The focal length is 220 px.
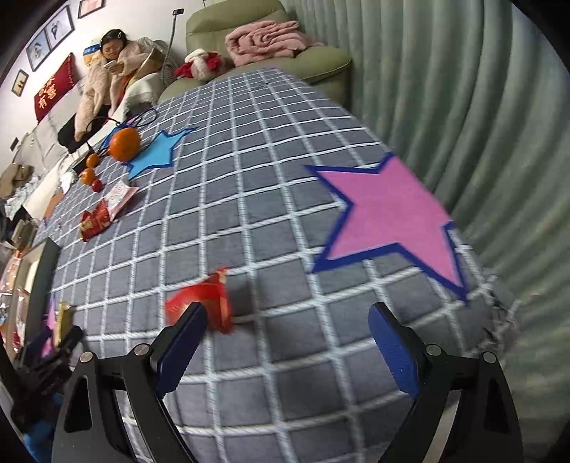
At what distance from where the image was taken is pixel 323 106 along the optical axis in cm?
29.4

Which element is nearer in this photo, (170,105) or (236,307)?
(236,307)

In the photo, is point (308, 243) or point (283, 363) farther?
point (308, 243)

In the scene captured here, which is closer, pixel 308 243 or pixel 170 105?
pixel 308 243

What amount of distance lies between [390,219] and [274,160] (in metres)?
0.138

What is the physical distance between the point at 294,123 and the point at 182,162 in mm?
163

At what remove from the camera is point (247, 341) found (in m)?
0.137

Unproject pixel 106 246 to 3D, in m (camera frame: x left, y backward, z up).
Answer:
(0.223, -0.203, -0.004)

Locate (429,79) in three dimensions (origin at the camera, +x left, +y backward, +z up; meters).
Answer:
(-0.462, -0.455, 0.537)

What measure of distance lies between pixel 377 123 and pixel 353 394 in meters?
1.083

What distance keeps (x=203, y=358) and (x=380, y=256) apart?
0.149 metres

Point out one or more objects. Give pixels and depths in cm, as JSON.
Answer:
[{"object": "pink star", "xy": [388, 214], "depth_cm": 17.5}]

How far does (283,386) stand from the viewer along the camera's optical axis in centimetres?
11.6

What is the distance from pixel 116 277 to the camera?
178 millimetres

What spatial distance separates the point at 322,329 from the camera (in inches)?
5.31

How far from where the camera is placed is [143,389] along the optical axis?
4.6cm

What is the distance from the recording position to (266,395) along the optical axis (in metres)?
0.114

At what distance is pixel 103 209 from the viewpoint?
219mm
